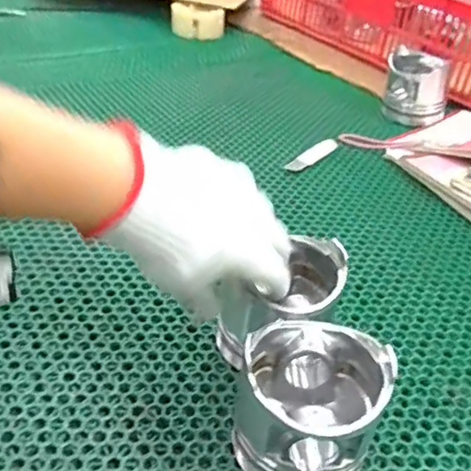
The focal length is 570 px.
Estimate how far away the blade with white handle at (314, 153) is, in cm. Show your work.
Opposite edges: (288, 170), (336, 141)
Actual size ≈ 7.2 cm
Size in the image = sqrt((336 - 288)^2 + (170 - 141)^2) = 56 px
Distance = focal length * actual size / size in the image = 570 * 7.2 / 56 = 73.3 cm
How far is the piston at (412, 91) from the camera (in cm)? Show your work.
Opposite edges: (404, 45), (404, 125)
Actual size ≈ 12.0 cm
Size in the image = 125 - 45 = 80 px
Distance = focal length * actual size / size in the image = 570 * 12.0 / 80 = 85.5 cm
